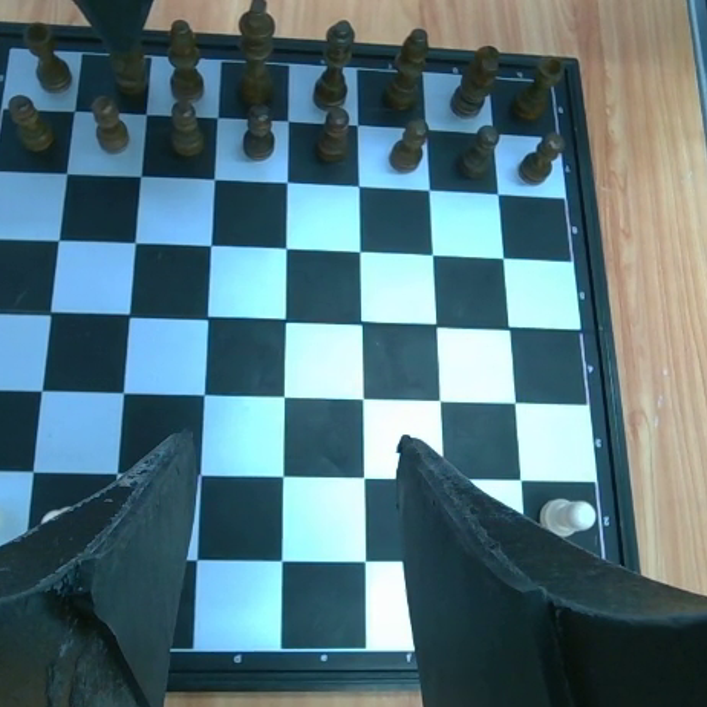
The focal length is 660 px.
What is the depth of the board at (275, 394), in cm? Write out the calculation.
Real size ≈ 31.3 cm
Endpoints: (258, 688), (297, 42)
Size in pixels = sqrt((297 - 258)^2 + (688 - 42)^2) = 647 px
Depth = focal length * real size / size in pixels = 660 * 31.3 / 647 = 31.9 cm
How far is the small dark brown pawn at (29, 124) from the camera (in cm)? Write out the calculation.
Real size ≈ 2.6 cm
Endpoints: (16, 97), (43, 150)
Size in pixels = sqrt((43 - 16)^2 + (150 - 97)^2) = 59 px
Depth = focal length * real size / size in pixels = 660 * 2.6 / 59 = 29.1 cm
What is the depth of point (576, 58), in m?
0.359
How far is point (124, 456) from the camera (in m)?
0.286
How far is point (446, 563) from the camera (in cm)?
9.9
